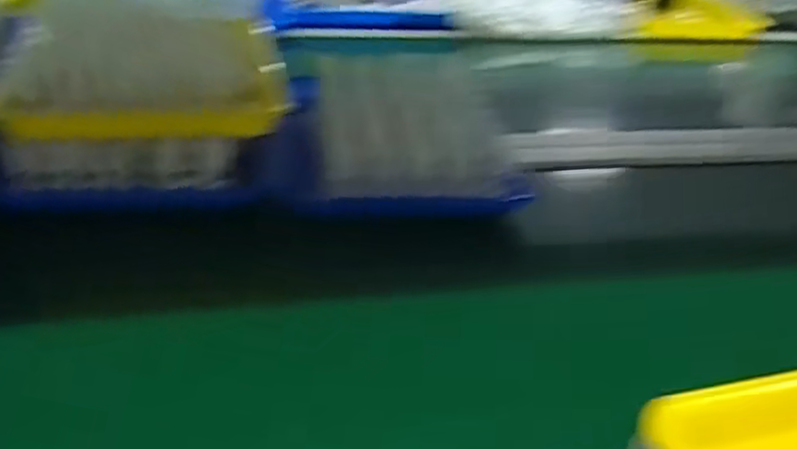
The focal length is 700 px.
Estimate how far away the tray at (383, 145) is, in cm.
76.0
